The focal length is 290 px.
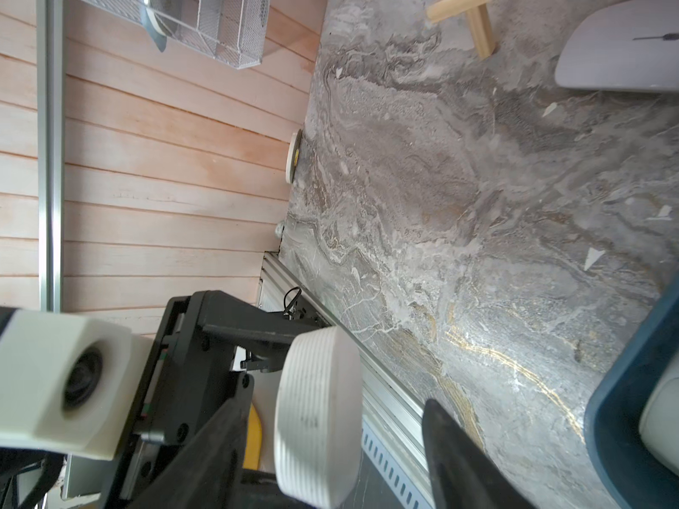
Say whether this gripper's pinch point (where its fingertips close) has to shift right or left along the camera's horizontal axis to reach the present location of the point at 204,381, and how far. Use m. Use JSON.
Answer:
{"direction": "left", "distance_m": 0.066}

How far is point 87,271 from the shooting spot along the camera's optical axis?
1.902 ft

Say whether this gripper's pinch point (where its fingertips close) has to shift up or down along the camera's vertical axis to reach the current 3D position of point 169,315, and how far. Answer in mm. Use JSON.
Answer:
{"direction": "up", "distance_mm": 19}

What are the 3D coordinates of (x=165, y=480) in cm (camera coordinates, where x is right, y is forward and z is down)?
(-3.8, 6.1, 4.6)

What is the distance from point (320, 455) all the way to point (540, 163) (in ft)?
0.994

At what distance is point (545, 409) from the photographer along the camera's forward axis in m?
0.268

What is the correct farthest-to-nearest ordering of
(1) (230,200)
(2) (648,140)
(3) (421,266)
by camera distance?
(1) (230,200), (3) (421,266), (2) (648,140)

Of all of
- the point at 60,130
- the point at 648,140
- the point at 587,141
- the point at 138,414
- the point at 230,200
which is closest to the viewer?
the point at 138,414

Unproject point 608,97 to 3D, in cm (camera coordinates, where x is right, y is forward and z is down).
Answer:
(22.2, 23.8, -12.1)

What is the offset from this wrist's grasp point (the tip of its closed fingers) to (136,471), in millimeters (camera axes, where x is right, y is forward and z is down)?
(-84, 23, 36)

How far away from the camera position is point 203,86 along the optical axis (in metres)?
0.574

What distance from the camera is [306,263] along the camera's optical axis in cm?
61.6

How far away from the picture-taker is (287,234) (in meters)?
0.694

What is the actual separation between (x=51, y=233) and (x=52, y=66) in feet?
0.864

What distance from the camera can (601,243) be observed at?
0.239 meters

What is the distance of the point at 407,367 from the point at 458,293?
126 millimetres

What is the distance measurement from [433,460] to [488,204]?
28.5cm

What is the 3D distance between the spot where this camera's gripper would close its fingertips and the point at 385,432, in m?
0.385

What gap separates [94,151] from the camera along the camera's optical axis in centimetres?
51.8

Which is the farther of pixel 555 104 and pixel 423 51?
pixel 423 51

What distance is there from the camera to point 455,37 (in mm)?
347

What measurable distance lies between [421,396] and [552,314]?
7.35 inches

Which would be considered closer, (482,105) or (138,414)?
(138,414)

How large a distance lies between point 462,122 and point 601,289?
0.693 feet

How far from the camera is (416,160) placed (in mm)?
390

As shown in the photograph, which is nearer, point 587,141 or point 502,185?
point 587,141

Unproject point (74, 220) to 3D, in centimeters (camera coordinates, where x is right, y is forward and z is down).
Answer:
(-51.5, 53.8, -6.1)
